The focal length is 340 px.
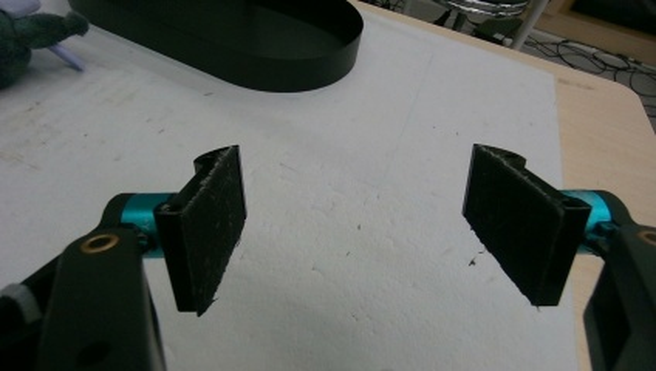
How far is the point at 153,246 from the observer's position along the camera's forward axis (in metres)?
0.080

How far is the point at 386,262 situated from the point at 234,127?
138 millimetres

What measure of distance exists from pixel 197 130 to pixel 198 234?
0.169 meters

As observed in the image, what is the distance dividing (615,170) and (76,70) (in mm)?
453

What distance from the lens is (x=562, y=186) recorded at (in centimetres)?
26.8

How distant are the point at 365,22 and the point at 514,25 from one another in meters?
2.049

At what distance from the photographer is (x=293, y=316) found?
0.521 feet

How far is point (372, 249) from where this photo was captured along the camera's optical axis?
188 millimetres

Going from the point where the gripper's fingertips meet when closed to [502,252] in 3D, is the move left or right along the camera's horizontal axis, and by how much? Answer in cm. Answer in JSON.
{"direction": "right", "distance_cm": 3.9}

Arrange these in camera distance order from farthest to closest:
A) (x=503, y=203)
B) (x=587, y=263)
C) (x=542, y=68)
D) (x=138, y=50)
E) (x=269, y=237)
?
(x=542, y=68)
(x=138, y=50)
(x=587, y=263)
(x=269, y=237)
(x=503, y=203)

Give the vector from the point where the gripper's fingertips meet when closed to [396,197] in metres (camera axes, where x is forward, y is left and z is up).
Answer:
(0.103, -0.035, -0.001)

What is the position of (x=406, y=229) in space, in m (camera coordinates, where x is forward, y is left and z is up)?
(0.200, -0.047, -0.026)

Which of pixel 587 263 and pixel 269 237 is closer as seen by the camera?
pixel 269 237

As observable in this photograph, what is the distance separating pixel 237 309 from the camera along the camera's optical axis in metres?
0.157

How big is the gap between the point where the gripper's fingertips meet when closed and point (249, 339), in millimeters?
85

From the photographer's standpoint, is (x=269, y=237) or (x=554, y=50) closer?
(x=269, y=237)

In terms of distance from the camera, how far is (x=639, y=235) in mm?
68

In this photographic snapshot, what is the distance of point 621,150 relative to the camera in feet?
1.036

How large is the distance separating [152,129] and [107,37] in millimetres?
132

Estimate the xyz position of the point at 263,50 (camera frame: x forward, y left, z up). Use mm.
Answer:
(306, 58, 123)

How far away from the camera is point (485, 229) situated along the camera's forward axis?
99mm

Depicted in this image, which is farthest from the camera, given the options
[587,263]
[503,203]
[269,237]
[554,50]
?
[554,50]

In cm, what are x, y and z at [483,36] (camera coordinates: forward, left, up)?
(187.6, -87.5, 83.6)

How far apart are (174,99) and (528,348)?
0.882ft

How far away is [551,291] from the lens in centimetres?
7.8

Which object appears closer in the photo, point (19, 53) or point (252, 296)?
point (252, 296)

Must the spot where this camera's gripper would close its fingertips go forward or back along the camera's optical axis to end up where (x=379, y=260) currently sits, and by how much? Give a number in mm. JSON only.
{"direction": "forward", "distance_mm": 72}
